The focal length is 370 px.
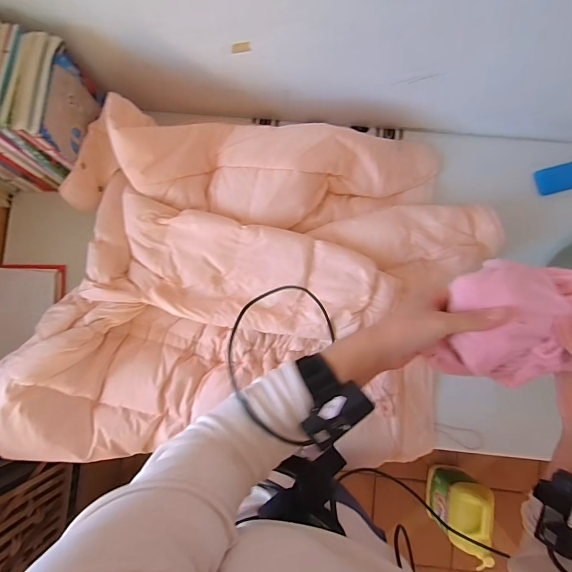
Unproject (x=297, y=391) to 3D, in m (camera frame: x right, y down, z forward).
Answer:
(0.011, 0.107, 0.363)

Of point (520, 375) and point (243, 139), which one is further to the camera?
point (243, 139)

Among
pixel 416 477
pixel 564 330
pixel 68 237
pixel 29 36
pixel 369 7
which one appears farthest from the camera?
pixel 416 477

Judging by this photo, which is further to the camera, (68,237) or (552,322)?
(68,237)

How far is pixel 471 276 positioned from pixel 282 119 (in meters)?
0.51

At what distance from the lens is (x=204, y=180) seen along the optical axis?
2.116ft

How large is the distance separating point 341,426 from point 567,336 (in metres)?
0.24

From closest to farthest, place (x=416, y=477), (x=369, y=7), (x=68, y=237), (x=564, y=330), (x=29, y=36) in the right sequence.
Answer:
(x=564, y=330), (x=29, y=36), (x=369, y=7), (x=68, y=237), (x=416, y=477)

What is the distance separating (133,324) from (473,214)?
63.5 cm

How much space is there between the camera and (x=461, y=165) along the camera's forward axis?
0.74 meters

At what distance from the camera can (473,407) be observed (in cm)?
70.3

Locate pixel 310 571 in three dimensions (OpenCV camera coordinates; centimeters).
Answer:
(1.7, 19.6, 24.1)

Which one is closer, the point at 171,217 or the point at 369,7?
the point at 171,217

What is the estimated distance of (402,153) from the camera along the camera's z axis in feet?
2.29

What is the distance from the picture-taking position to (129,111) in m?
0.60

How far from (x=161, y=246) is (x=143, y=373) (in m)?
0.23

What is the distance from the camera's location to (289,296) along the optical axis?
2.095 ft

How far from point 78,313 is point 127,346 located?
107mm

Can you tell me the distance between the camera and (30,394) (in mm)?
552

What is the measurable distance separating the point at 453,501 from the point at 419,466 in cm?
18.7

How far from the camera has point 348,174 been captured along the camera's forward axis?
0.67 m

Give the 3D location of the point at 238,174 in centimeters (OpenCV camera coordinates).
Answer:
(-8.1, -18.7, 62.5)

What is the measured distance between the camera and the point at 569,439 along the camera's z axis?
0.38 metres
